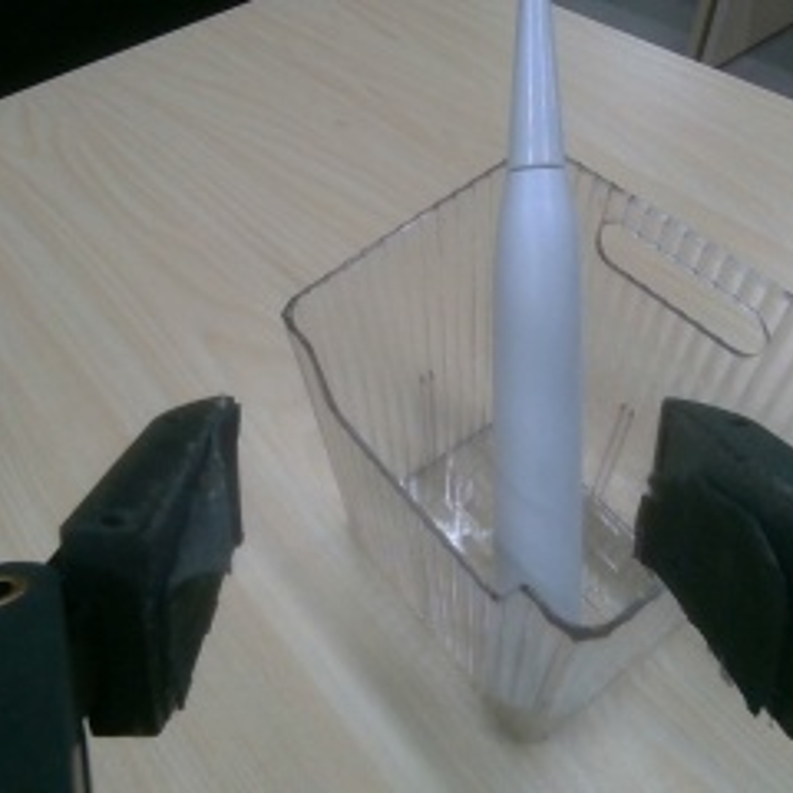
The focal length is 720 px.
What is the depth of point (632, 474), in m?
0.233
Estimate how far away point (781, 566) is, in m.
0.073
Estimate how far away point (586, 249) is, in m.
0.198
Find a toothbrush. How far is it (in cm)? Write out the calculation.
Pixel: (540, 381)
Edge pixels: (497, 310), (579, 310)
Size in the image = 579 − 497 = 82 px
True size ≈ 2.1 cm
Distance from the camera = focal length × true size ÷ size in the image = 720 × 2.1 ÷ 82 = 18.4 cm
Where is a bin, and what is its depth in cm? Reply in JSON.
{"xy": [408, 381], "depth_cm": 23.2}
